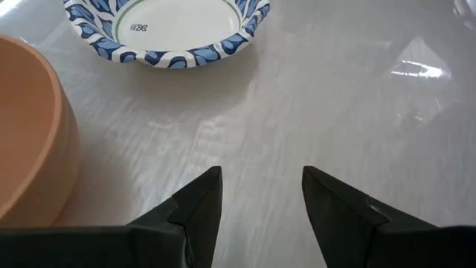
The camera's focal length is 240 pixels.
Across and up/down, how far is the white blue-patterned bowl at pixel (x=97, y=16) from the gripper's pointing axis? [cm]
16 centimetres left / 9 centimetres up

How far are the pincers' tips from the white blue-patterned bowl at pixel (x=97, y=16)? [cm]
About 25 centimetres

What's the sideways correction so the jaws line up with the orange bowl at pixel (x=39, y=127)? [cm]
17 centimetres left

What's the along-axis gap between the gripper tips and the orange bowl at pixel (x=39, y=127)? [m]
About 0.08 metres

